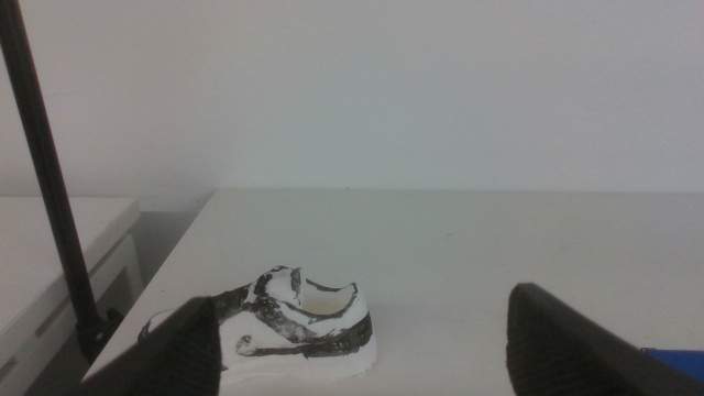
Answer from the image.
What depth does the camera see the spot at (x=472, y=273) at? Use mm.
~488 mm

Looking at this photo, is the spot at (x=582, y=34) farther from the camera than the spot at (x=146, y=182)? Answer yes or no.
No

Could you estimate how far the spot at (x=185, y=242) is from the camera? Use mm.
~546 mm

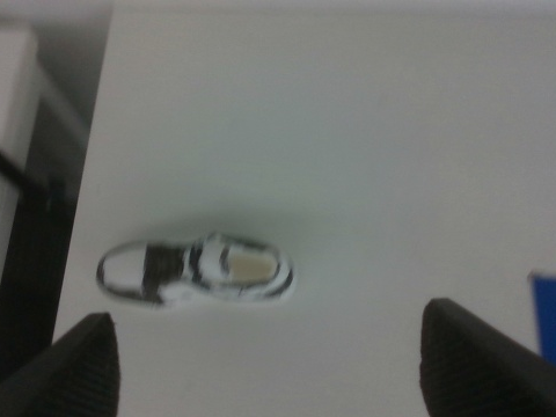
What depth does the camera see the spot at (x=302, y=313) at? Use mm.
~461 mm

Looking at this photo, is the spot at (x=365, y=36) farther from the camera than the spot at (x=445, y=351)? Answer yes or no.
Yes

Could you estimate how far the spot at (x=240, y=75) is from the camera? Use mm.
~555 mm

